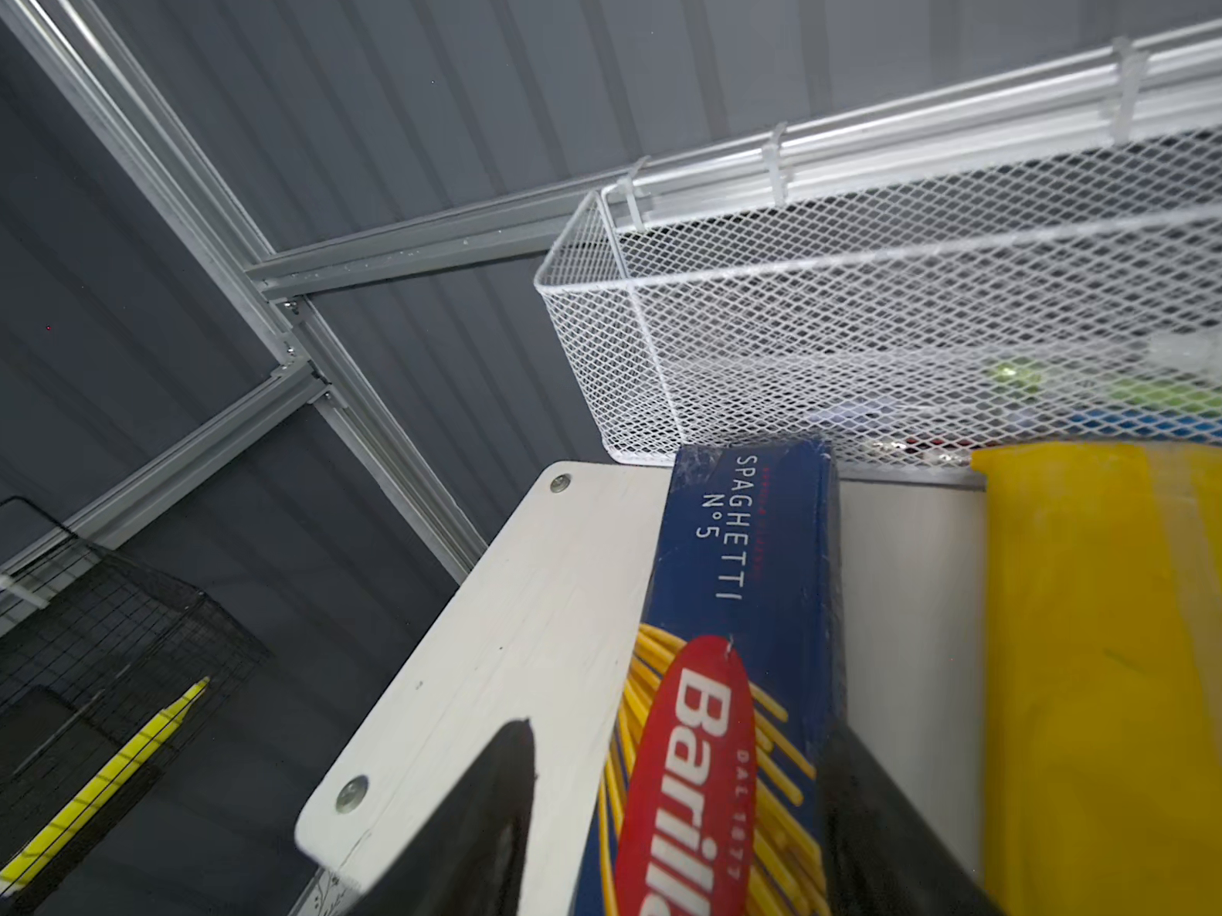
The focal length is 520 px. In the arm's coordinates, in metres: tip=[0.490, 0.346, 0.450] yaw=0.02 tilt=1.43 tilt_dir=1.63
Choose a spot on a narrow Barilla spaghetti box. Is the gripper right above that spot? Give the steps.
Narrow Barilla spaghetti box: pixel (762, 562)
Going straight down, the gripper lands at: (725, 851)
Offset right in the picture ~ 0.020 m
Offset up in the picture ~ 0.074 m
Picture right, in the arm's axes = (cos(yaw), sin(yaw)) = (cos(0.02), sin(0.02)) = (1.000, 0.020)
Picture up, in the arm's axes = (-sin(yaw), cos(yaw)) = (-0.020, 1.000)
Move = offset right * picture right + offset up * picture up = 0.020 * (1.000, 0.020) + 0.074 * (-0.020, 1.000) = (0.019, 0.074) m
New position = tip + move = (0.490, 0.346) + (0.019, 0.074) = (0.509, 0.420) m
Distance to move = sqrt(0.019**2 + 0.074**2) = 0.076 m
Lined up (within 0.02 m)? 0.076 >= 0.02, so no
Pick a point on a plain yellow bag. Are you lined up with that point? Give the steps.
Plain yellow bag: pixel (1123, 682)
Going straight down, the gripper lands at: (725, 851)
Offset right in the picture ~ 0.104 m
Offset up in the picture ~ 0.026 m
Picture right, in the arm's axes = (cos(yaw), sin(yaw)) = (cos(0.02), sin(0.02)) = (1.000, 0.020)
Picture up, in the arm's axes = (-sin(yaw), cos(yaw)) = (-0.020, 1.000)
Move = offset right * picture right + offset up * picture up = 0.104 * (1.000, 0.020) + 0.026 * (-0.020, 1.000) = (0.103, 0.028) m
New position = tip + move = (0.490, 0.346) + (0.103, 0.028) = (0.593, 0.374) m
Distance to move = sqrt(0.103**2 + 0.028**2) = 0.107 m
Lined up (within 0.02 m)? 0.107 >= 0.02, so no
